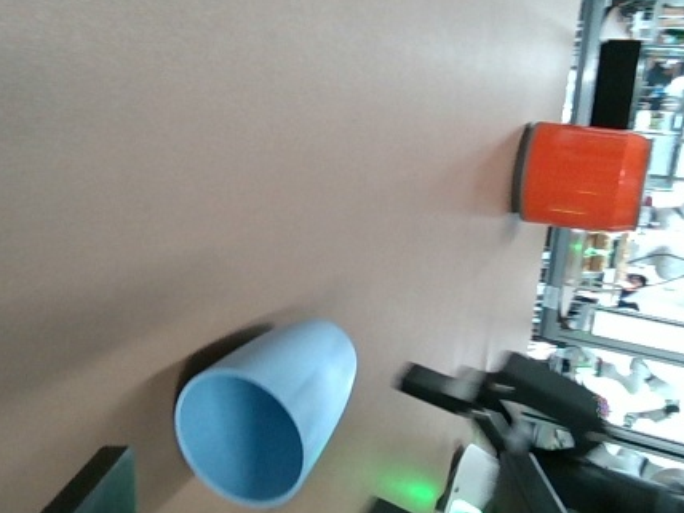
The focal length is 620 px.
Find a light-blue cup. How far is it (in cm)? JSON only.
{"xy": [258, 417], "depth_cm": 36.8}
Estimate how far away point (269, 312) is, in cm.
40.7
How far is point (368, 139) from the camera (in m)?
0.503
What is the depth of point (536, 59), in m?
1.070
